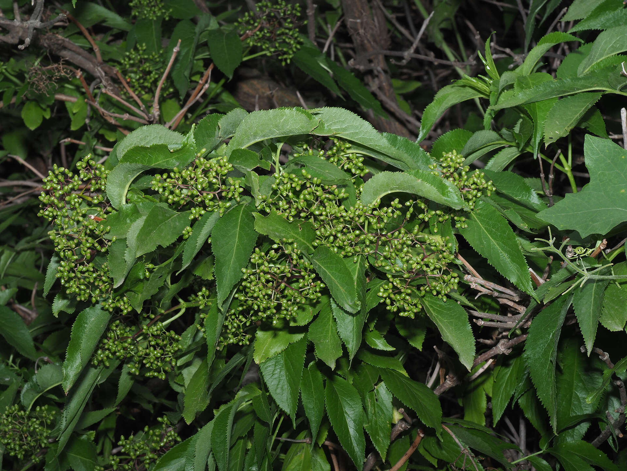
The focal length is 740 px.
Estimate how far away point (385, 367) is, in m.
0.592
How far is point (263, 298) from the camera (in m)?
0.520
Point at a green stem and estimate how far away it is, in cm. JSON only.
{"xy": [568, 172], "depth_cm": 59.7}
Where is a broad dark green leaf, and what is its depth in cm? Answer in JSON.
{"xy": [545, 352], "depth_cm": 53.0}
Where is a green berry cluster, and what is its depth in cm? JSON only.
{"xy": [79, 228], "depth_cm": 53.7}
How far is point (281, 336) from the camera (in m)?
0.559
